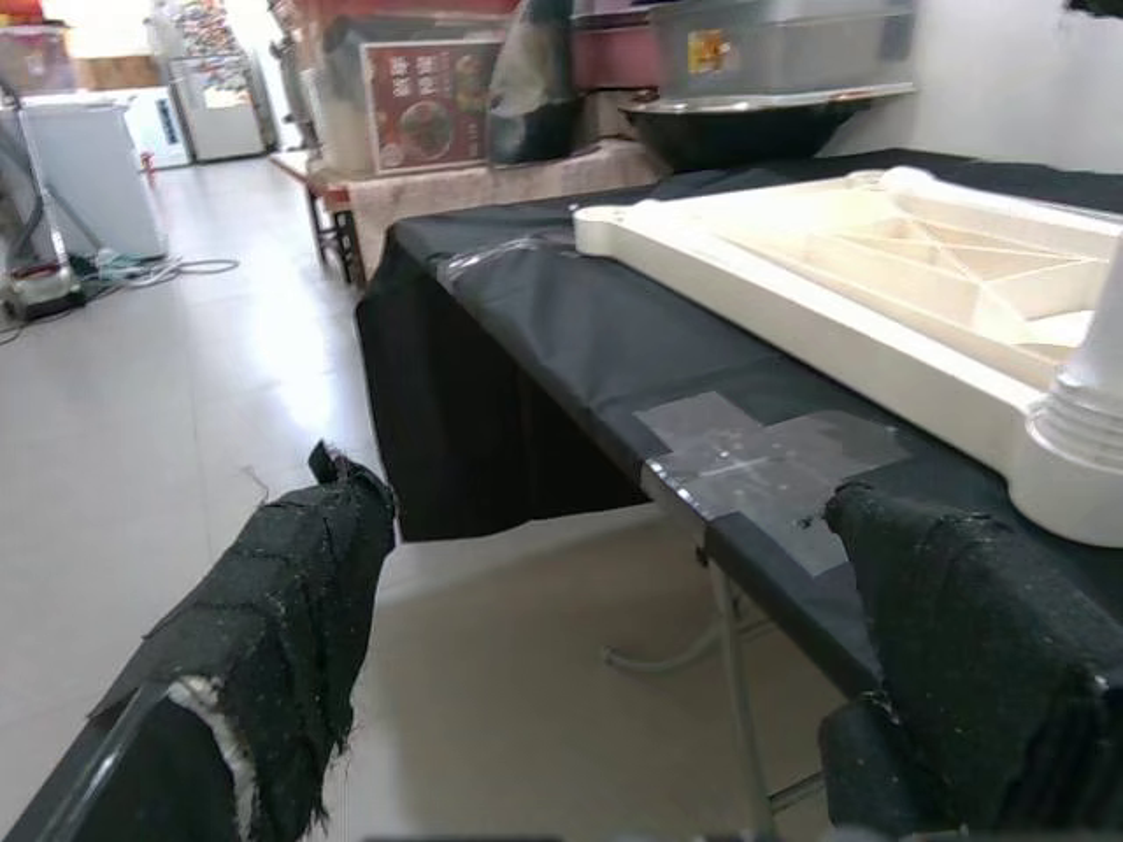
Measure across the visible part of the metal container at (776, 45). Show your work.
True span ≈ 38.1 cm
Edges: (660, 50), (910, 41)
Apparent span = √((910 - 660)² + (50 - 41)²) = 250 px
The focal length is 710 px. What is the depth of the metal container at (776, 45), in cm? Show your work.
Distance = focal length × true span / apparent span = 710 × 38.1 / 250 = 108.2 cm
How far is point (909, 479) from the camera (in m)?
0.345
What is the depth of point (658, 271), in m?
0.620
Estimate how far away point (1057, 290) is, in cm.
49.8
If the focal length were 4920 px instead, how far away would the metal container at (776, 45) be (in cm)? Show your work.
Distance = focal length × true span / apparent span = 4920 × 38.1 / 250 = 749.8 cm
